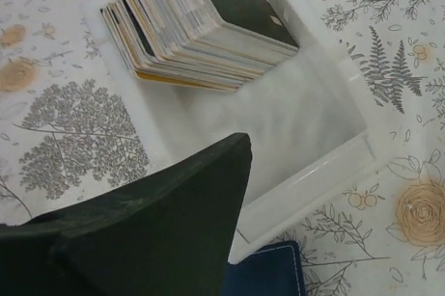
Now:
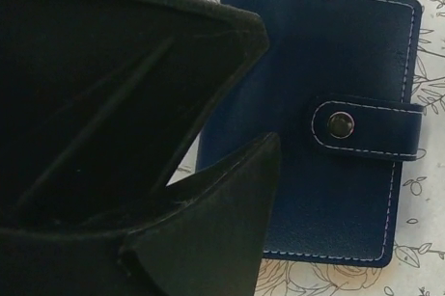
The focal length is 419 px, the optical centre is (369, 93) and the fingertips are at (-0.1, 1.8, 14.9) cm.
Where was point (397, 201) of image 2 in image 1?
out of view
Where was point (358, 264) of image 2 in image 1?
out of view
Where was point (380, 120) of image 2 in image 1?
out of view
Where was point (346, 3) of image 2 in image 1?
[250, 261]
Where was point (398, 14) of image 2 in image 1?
[284, 254]
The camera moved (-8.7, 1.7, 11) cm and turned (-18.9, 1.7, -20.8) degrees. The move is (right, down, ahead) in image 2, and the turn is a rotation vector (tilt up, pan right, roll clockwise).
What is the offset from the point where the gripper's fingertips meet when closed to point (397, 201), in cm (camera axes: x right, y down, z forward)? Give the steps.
Same point in image 1: out of view, so can't triangulate
Depth by eye ≈ 15.6 cm
Right of the camera = (x - centre x) · depth / focal length = (397 - 369) · 15.6 / 419 = 1.0 cm
Down from the camera = (y - centre y) · depth / focal length = (201 - 93) · 15.6 / 419 = 4.0 cm
Offset = (right, down, depth) - fingertips = (1.0, 4.0, 15.6) - (-0.1, 1.8, 14.9) = (1.1, 2.2, 0.7) cm
Would closing now pinch that exact spot? no
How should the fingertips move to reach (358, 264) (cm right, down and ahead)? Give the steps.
Same point in image 1: out of view, so can't triangulate
Depth by eye ≈ 15.3 cm
Right of the camera = (x - centre x) · depth / focal length = (358 - 369) · 15.3 / 419 = -0.4 cm
Down from the camera = (y - centre y) · depth / focal length = (264 - 93) · 15.3 / 419 = 6.2 cm
Offset = (right, down, depth) - fingertips = (-0.4, 6.2, 15.3) - (-0.1, 1.8, 14.9) = (-0.3, 4.4, 0.4) cm
Would closing now pinch that exact spot? no
